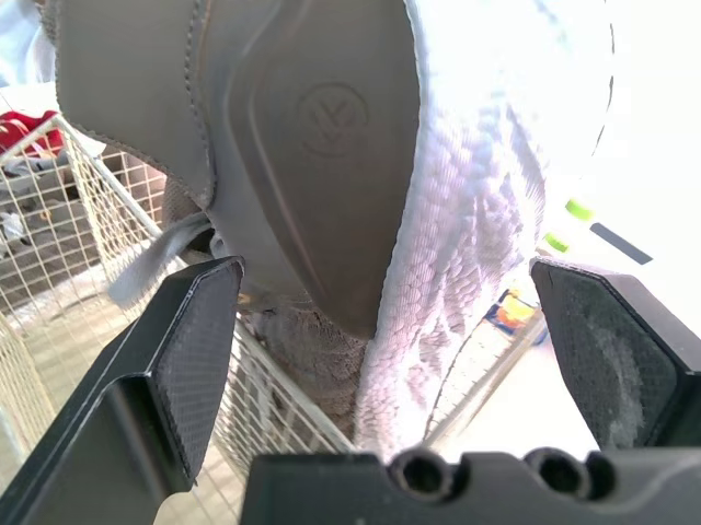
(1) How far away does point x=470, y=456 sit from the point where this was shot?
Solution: 5.3 centimeters
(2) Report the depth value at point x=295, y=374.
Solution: 15.4 centimeters
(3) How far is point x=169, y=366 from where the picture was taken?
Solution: 6.5 centimeters
